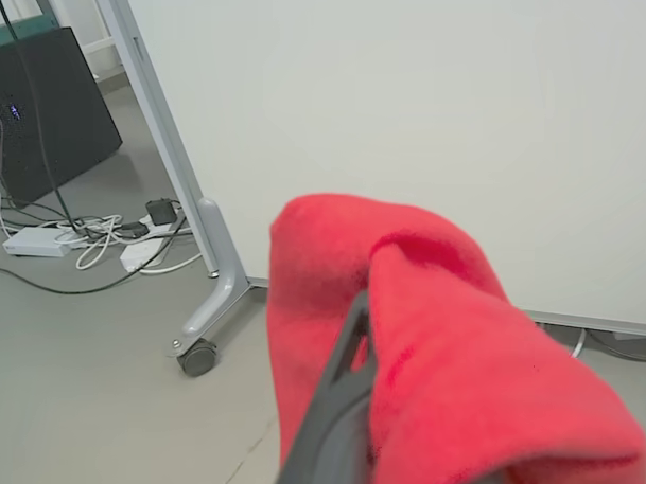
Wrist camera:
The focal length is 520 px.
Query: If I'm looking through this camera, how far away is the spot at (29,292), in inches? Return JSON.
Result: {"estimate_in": 51.7}
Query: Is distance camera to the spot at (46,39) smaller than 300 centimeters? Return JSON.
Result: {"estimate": true}
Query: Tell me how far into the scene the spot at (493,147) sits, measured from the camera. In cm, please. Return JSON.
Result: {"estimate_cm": 62.2}
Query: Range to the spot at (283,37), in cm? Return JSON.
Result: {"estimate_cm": 68.4}
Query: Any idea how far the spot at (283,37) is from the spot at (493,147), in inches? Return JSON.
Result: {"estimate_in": 11.8}
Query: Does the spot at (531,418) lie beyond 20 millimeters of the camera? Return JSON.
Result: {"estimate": true}
